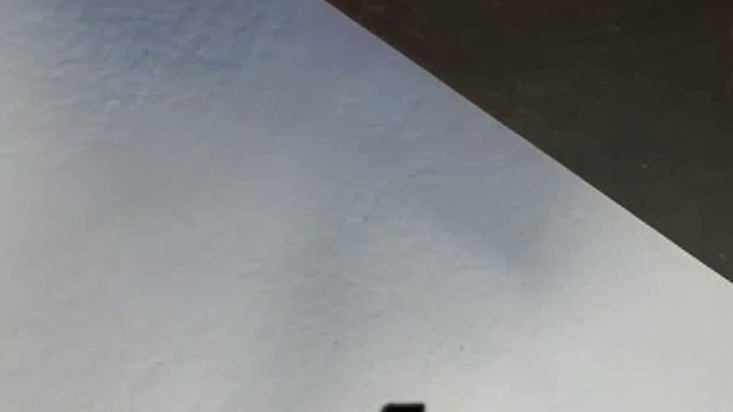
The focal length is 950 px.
Say which is more distant from the camera: pixel (98, 122) or pixel (567, 347).
=> I'd go with pixel (567, 347).
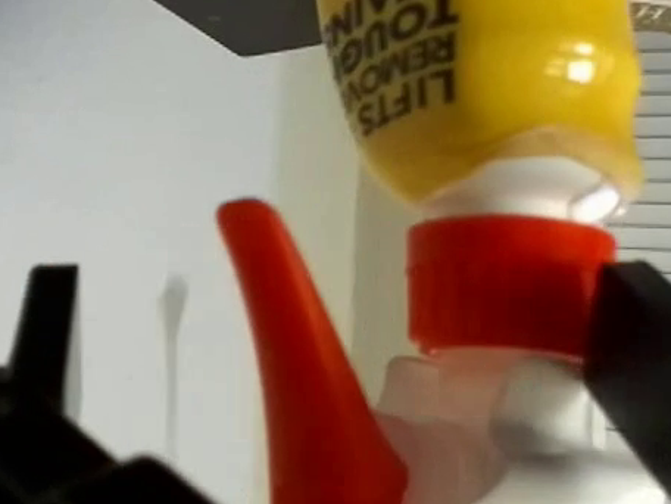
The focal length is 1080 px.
Say which is more distant from the camera: the red collar at (505, 279) or pixel (389, 320).
=> I'd go with pixel (389, 320).
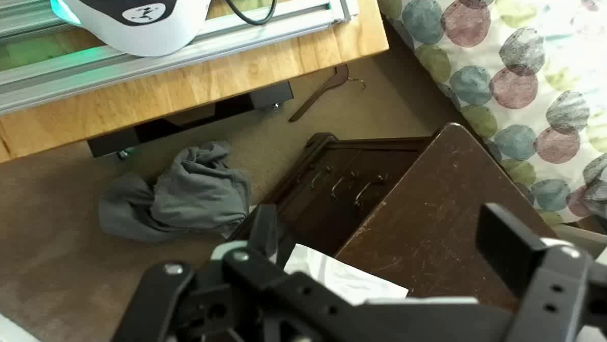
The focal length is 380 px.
Say which is more distant from the camera: the floor at (367, 111) or the wooden table at (208, 85).
=> I'd go with the floor.
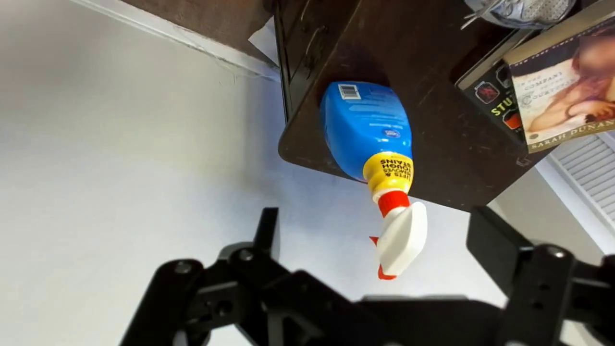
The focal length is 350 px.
Say which is more distant from the camera: the blue spray bottle at (368, 129) or pixel (344, 193).
=> I'd go with pixel (344, 193).
